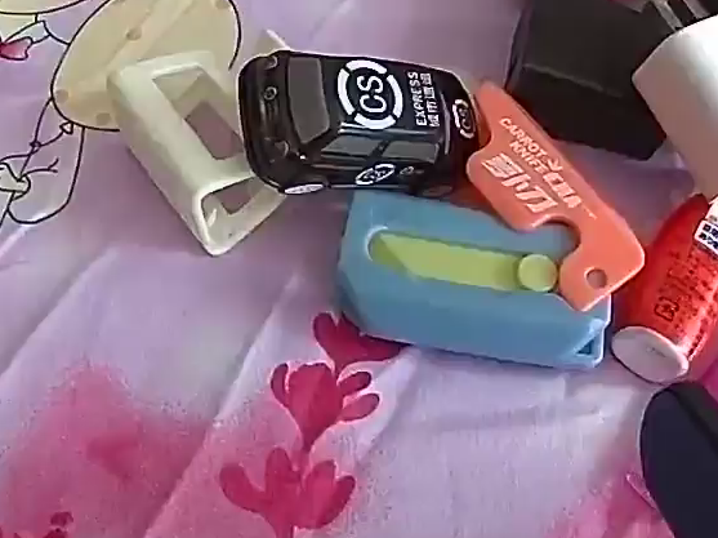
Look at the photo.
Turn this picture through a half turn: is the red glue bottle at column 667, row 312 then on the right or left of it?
Left
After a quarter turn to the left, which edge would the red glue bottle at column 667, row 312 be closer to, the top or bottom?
Top
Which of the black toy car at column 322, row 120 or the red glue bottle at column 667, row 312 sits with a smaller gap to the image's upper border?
The black toy car
